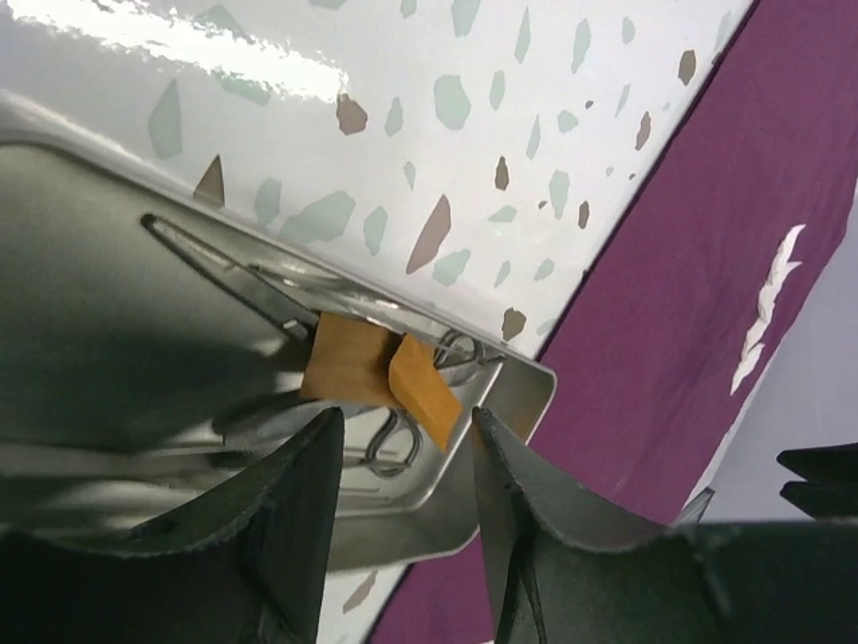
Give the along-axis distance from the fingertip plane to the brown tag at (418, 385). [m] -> Something like 0.025 metres.
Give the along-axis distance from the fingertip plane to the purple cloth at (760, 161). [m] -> Something like 0.245 metres.
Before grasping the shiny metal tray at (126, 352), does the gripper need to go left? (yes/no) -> yes
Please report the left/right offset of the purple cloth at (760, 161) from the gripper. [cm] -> Roughly 23.6 centimetres to the right.
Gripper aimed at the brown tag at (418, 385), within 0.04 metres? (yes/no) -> yes
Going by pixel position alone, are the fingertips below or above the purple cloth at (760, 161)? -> The fingertips appear below the purple cloth at (760, 161) in the camera image.
